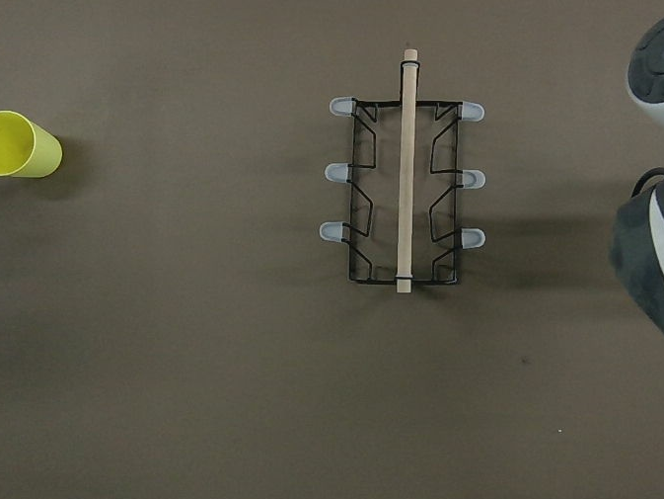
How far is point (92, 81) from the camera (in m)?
0.874
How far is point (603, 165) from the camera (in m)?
0.859
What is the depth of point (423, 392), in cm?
82.9
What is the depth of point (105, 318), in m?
0.835
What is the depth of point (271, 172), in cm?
86.0
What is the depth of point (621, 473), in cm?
81.5
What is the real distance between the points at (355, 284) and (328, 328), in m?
0.065
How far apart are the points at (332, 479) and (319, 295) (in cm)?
21.9
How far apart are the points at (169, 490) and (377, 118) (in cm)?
51.9
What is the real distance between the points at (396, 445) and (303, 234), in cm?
28.1
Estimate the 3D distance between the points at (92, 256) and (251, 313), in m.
0.211
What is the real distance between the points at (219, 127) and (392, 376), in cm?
38.4
